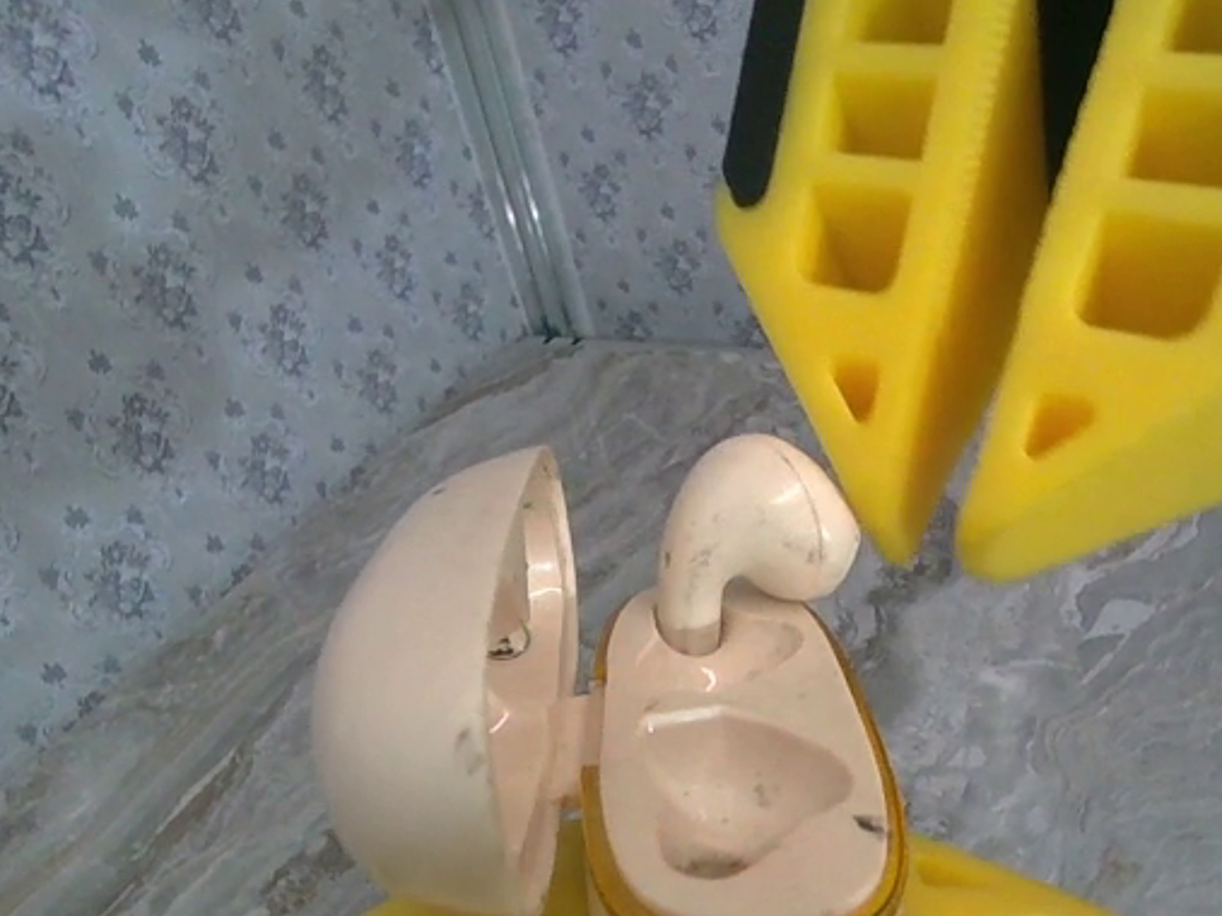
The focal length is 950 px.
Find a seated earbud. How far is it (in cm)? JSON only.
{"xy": [755, 514], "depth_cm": 7.6}
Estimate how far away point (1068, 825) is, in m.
0.363
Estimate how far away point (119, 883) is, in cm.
41.2
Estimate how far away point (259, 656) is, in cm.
51.8
